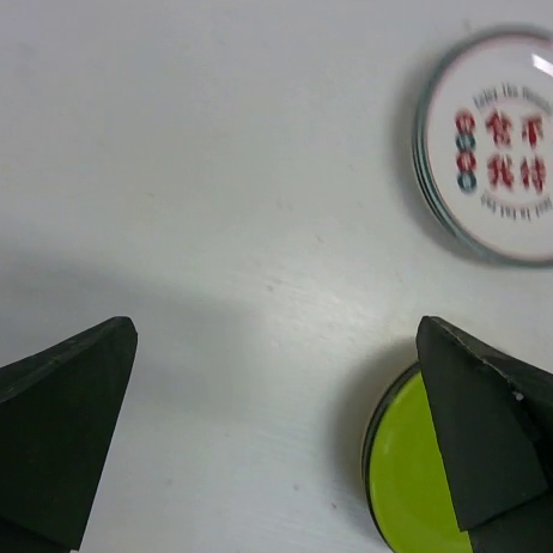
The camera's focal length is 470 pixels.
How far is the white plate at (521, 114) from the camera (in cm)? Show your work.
Physical size ≈ 17.6 cm
Edge pixels: (523, 29), (523, 263)
Size in pixels = 263 - 29 = 234 px
Depth = focal length × physical size / size in pixels = 470 × 17.6 / 234 = 35.4 cm
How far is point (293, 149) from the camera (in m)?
0.321
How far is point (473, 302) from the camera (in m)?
0.344
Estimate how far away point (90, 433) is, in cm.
11.7
